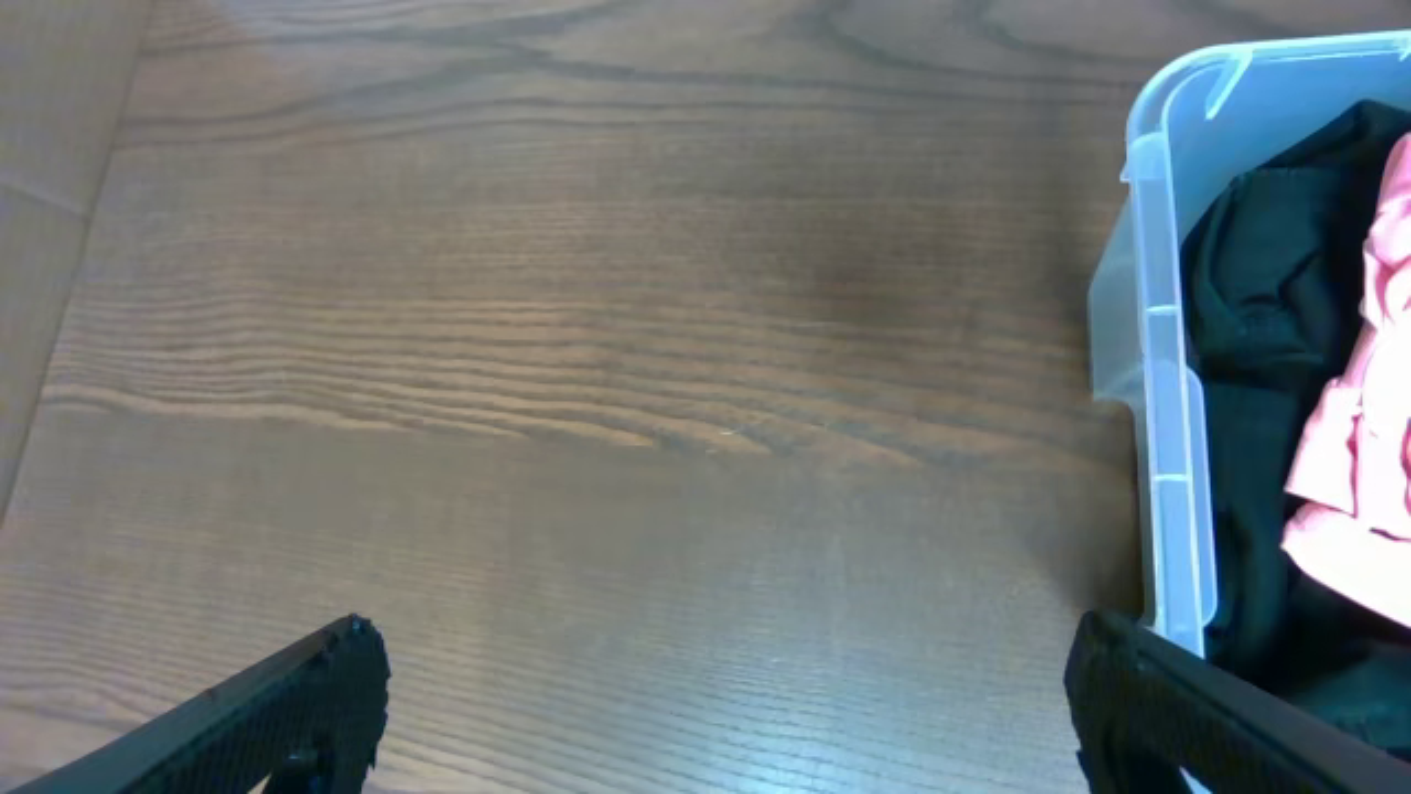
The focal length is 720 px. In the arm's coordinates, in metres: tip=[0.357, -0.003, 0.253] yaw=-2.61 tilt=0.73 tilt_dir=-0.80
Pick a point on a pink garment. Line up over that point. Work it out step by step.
Pink garment: pixel (1350, 530)
Spot straight below the gripper: (823, 600)
Gap right in the picture: about 0.174 m
Gap up in the picture: about 0.026 m
Picture right, in the arm's axes = (cos(yaw), sin(yaw)) = (cos(-2.61), sin(-2.61)) = (-0.862, -0.507)
Picture up, in the arm's axes = (-sin(yaw), cos(yaw)) = (0.507, -0.862)
Move = gap right * picture right + gap up * picture up = 0.174 * (-0.862, -0.507) + 0.026 * (0.507, -0.862) = (-0.137, -0.111) m
Goal = tip + move = (0.357, -0.003) + (-0.137, -0.111) = (0.220, -0.114) m
Length of the move = sqrt((-0.137)^2 + (-0.111)^2) = 0.176 m
Lined up to begin with (within 0.02 m)? 0.176 >= 0.02, so no
